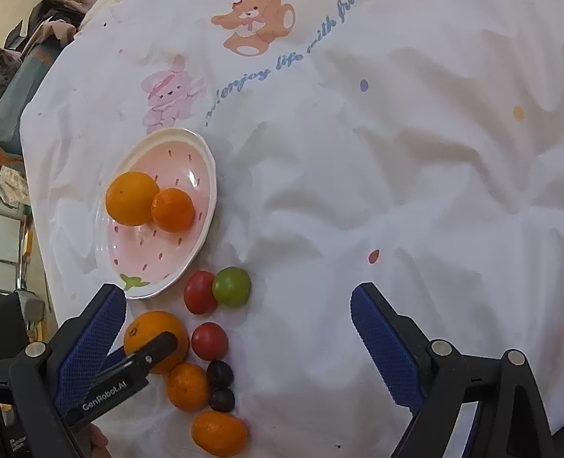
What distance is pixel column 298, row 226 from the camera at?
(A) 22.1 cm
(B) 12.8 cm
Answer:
A
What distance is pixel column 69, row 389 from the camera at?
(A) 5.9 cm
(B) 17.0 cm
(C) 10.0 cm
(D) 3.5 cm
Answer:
A
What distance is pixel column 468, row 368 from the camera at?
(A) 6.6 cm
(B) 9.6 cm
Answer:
A
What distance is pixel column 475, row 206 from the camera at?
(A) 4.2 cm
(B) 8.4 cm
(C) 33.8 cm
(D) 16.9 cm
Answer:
D
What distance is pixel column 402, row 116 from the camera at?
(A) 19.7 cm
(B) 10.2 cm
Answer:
A
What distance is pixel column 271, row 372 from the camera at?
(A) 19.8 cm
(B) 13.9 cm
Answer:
A
